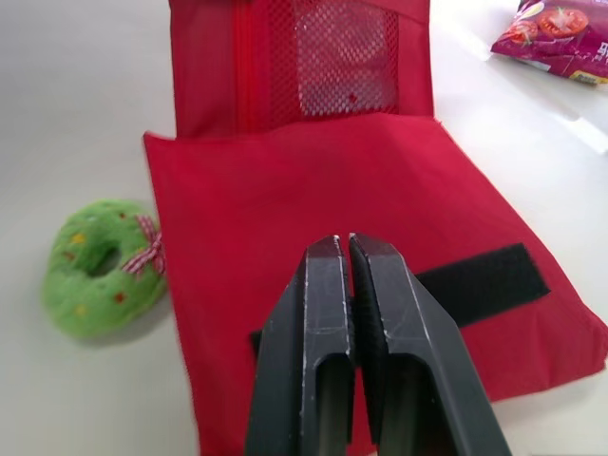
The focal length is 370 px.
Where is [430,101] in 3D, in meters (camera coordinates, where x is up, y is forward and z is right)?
(0.101, 0.294, 0.100)

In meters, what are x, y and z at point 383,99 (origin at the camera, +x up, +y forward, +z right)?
(0.095, 0.275, 0.058)

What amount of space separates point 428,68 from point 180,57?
0.19 meters

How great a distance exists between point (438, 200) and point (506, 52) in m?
0.37

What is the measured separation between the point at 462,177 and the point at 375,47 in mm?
133

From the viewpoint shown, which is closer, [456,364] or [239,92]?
[456,364]

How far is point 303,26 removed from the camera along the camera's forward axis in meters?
0.24

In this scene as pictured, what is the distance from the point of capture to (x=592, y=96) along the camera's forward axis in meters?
0.43

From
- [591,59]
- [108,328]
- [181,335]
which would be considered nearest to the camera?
[181,335]

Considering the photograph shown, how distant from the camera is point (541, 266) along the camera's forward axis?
162 millimetres

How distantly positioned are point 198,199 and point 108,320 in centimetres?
7.4

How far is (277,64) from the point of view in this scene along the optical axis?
0.23 metres

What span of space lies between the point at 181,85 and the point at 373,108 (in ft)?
0.44

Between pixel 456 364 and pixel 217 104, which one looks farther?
pixel 217 104

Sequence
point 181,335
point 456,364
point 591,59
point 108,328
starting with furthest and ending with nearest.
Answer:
1. point 591,59
2. point 108,328
3. point 181,335
4. point 456,364

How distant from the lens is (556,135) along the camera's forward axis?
0.36 m

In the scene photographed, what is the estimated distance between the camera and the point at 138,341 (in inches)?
7.01

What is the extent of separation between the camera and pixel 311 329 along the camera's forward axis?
6.3 centimetres

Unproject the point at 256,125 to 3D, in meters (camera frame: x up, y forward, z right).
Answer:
(0.064, 0.234, -0.031)

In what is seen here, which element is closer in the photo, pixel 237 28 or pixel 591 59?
pixel 237 28

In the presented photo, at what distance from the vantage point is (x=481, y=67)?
427 mm

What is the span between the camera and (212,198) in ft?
0.56

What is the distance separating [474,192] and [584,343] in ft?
0.26
